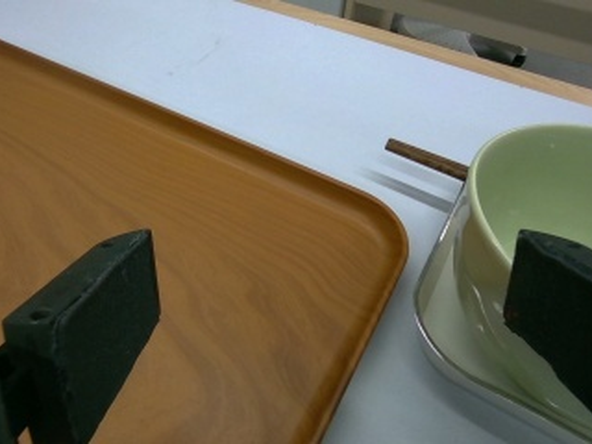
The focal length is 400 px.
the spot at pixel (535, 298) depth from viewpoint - 83 mm.
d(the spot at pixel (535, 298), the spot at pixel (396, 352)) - 87 mm.
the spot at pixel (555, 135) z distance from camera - 165 mm.
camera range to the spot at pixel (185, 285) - 170 mm.
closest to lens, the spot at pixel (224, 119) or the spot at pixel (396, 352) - The spot at pixel (396, 352).
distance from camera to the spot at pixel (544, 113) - 312 mm.
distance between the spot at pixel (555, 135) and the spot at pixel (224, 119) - 188 mm.
